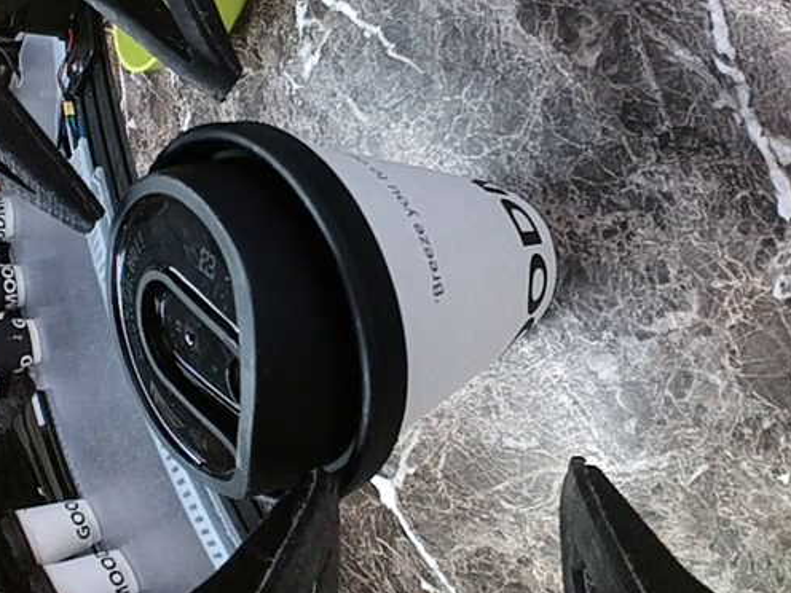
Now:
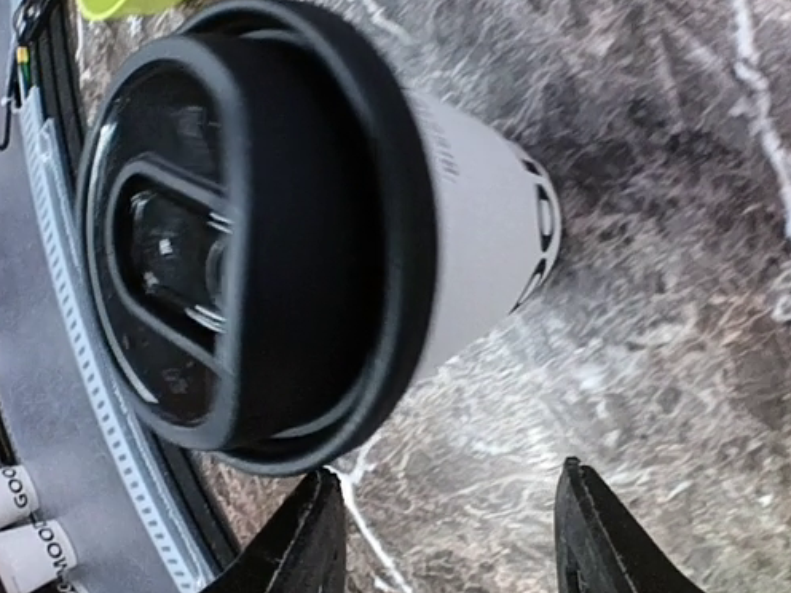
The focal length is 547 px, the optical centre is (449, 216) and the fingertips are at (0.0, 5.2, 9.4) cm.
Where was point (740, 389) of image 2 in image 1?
[749, 369]
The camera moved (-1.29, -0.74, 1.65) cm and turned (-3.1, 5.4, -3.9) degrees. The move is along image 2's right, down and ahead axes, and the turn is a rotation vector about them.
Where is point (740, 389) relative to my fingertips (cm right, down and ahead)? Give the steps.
In image 1: (749, 369)
Lens distortion: large, but it has little effect on this depth
Without the rotation = (749, 369) rotated by (3.1, -5.4, 3.9) degrees = (672, 349)
Parallax in x = 672 − 740 = -68 px
Pixels from centre = 672 − 449 = 223 px
Depth = (focal length × move right − pixels from centre × move ahead) ÷ parallax = (547 × (-1.29) − 223 × 1.65) ÷ (-68) = (-705.63 − 367.95) ÷ (-68) = -1073.58 ÷ (-68) = 15.8 cm
Right of the camera ≈ 9.7 cm
Down from the camera ≈ 5.7 cm
Offset = (right, down, depth) − fingertips = (9.7, 5.7, 15.8) − (0.0, 5.2, 9.4) = (9.7, 0.5, 6.4) cm
If I closed now, would that point be between the fingertips? no
